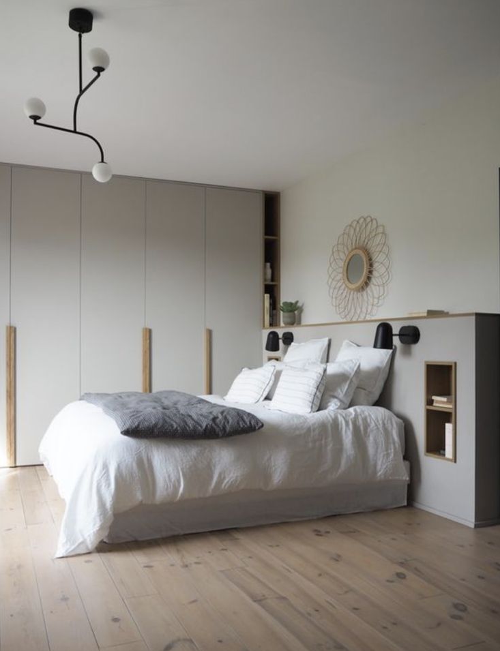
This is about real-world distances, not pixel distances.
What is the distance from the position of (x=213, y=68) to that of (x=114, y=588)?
269 cm

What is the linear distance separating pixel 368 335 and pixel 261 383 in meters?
0.81

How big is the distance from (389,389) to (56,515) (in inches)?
86.5

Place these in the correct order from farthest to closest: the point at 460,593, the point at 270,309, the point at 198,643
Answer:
1. the point at 270,309
2. the point at 460,593
3. the point at 198,643

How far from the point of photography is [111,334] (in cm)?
552

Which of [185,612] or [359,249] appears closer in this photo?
[185,612]

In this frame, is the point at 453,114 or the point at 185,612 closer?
the point at 185,612

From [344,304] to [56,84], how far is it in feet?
8.81

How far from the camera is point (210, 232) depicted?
19.5 ft

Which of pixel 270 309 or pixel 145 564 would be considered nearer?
pixel 145 564

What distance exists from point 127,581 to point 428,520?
1.75 meters

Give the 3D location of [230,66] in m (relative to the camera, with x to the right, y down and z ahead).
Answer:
(-0.11, -1.43, 3.44)

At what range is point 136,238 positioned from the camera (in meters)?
5.65

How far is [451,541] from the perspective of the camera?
124 inches

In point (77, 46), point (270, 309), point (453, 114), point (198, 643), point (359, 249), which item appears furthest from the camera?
point (270, 309)

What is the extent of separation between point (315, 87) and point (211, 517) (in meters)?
2.55

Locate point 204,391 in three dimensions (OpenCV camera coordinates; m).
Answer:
(-0.42, 0.62, 5.83)

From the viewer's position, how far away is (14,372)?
17.0 ft

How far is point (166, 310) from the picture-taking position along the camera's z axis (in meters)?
5.73

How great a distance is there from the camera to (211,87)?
3.70m

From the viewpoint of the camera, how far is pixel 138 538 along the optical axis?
126 inches

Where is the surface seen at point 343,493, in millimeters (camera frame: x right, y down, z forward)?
(552, 991, 3688)

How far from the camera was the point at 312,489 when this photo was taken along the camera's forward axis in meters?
3.57
